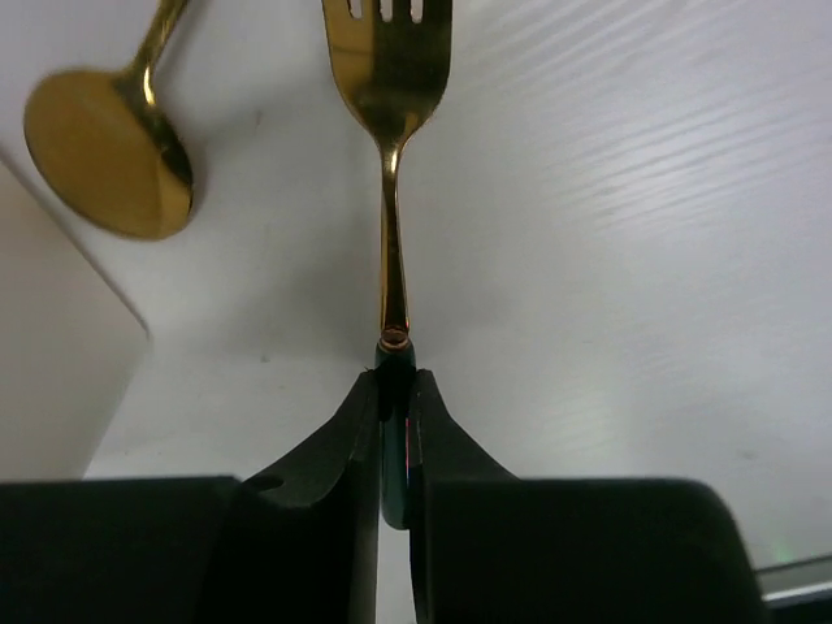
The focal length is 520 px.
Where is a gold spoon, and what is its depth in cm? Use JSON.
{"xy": [105, 148], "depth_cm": 12.3}
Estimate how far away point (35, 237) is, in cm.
13.2
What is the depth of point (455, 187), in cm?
13.5
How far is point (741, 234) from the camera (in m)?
0.143
